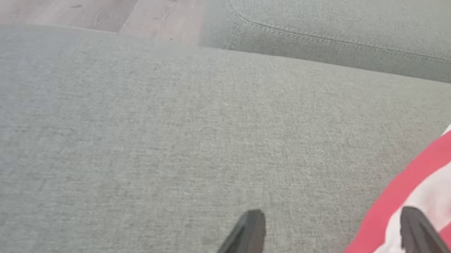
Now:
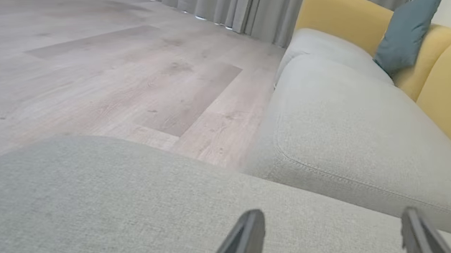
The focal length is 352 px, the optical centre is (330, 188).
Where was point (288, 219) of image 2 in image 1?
[263, 91]
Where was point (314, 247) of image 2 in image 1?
[307, 122]
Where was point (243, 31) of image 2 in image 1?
out of view
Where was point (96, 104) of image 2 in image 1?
[5, 10]
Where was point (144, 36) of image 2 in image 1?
out of view
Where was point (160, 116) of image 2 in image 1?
[88, 11]
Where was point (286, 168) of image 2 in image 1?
[249, 35]
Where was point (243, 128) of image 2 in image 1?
[192, 10]
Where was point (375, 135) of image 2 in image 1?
out of view
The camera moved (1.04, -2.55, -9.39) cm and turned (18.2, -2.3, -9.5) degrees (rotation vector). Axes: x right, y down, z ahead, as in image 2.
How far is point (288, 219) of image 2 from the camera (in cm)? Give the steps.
Same point in image 1: (263, 91)
Lens distortion: small
With the camera's turn undone = (263, 91) rotated by (-18.2, 2.3, 9.5) degrees = (287, 197)
Shift in y = 197 - 219 = -22 px
Pixels from centre = 197 - 188 = 9 px
Depth = (focal length * move down - pixels from centre * move ahead) / shift = (352 * (-2.55) - 9 * (-9.39)) / (-22) = (-897.6 - (-84.51)) / (-22) = -813.09 / (-22) = 37.0 cm
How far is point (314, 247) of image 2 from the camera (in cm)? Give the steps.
Same point in image 1: (307, 122)
Lens distortion: small
With the camera's turn undone = (307, 122) rotated by (-18.2, 2.3, 9.5) degrees = (323, 233)
Shift in y = 233 - 247 = -14 px
Pixels from centre = 233 - 188 = 45 px
Depth = (focal length * move down - pixels from centre * move ahead) / shift = (352 * (-2.55) - 45 * (-9.39)) / (-14) = (-897.6 - (-422.55)) / (-14) = -475.05 / (-14) = 33.9 cm
